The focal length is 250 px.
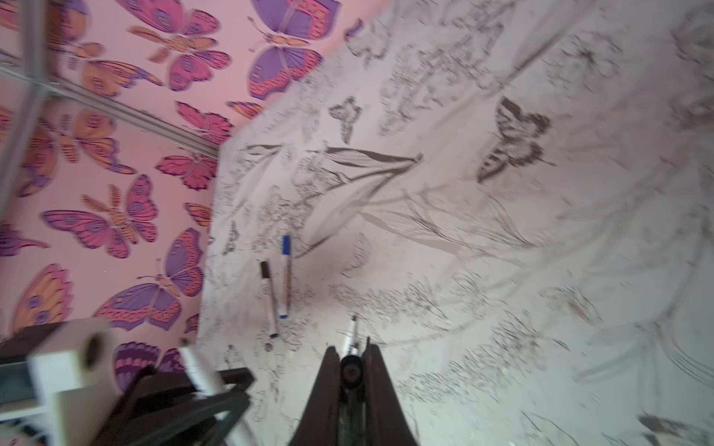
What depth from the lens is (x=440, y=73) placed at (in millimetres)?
333

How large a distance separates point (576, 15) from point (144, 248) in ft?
2.98

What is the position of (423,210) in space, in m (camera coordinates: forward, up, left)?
(0.311, 0.007, -0.090)

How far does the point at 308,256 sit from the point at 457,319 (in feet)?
0.83

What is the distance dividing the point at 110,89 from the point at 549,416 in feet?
3.15

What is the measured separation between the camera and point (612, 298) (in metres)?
0.20

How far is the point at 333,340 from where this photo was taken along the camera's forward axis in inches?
14.30

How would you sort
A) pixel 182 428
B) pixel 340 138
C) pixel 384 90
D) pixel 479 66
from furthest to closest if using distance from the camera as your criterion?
pixel 340 138 → pixel 384 90 → pixel 479 66 → pixel 182 428

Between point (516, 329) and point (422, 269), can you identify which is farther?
point (422, 269)

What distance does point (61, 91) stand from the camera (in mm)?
579

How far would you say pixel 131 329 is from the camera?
0.61 m

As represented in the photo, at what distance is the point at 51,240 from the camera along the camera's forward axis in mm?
543

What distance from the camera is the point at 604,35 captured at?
0.23m

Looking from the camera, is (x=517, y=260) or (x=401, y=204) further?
(x=401, y=204)

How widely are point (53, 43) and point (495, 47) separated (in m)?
0.80

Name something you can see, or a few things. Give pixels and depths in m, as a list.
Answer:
- black cap (350,372): 0.081 m

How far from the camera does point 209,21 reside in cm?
46.5

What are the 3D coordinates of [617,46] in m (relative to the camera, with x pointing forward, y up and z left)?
(0.222, 0.141, -0.237)
